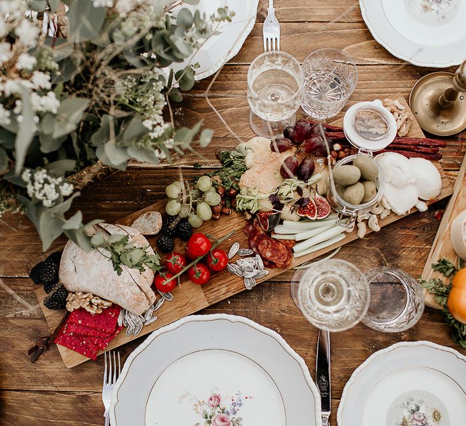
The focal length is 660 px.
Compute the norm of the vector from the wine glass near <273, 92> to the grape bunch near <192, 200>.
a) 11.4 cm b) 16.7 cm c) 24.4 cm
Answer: b
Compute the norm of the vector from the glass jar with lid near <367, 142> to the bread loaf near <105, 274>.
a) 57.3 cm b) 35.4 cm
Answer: b
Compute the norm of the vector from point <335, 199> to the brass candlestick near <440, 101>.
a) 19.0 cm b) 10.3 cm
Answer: a
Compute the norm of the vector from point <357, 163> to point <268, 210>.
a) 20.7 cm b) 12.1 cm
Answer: b
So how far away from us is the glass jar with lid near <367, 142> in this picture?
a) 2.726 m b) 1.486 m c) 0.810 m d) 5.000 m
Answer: c
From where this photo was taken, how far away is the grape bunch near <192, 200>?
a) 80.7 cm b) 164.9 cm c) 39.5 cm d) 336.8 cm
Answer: a
